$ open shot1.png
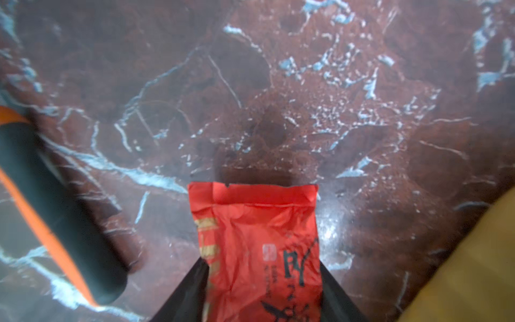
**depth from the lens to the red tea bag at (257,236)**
69 millimetres.

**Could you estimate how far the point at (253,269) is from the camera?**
68 millimetres.

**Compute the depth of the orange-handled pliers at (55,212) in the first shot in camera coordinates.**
92 millimetres.

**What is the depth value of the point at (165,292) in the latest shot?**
119 millimetres.

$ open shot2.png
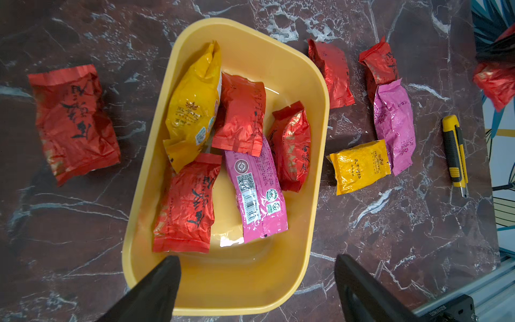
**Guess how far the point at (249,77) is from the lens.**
235 millimetres.

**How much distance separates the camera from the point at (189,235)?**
180 millimetres.

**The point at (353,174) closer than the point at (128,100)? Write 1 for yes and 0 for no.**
0

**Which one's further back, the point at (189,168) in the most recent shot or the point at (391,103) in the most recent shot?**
The point at (391,103) in the most recent shot.

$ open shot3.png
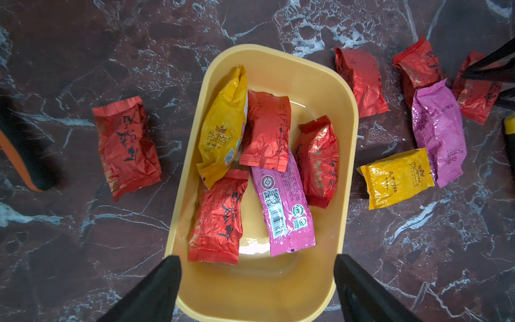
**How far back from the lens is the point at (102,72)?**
215 millimetres.

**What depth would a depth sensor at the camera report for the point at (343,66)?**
248 millimetres.

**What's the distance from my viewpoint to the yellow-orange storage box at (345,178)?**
188 millimetres.

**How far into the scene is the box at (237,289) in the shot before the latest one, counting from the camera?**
178 millimetres.

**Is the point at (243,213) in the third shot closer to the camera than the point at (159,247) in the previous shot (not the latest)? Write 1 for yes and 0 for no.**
0

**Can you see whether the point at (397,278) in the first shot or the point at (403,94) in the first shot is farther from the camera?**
The point at (397,278) in the first shot.

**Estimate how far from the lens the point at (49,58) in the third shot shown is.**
207 millimetres.

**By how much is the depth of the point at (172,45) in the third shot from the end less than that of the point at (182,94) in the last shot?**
148 millimetres.

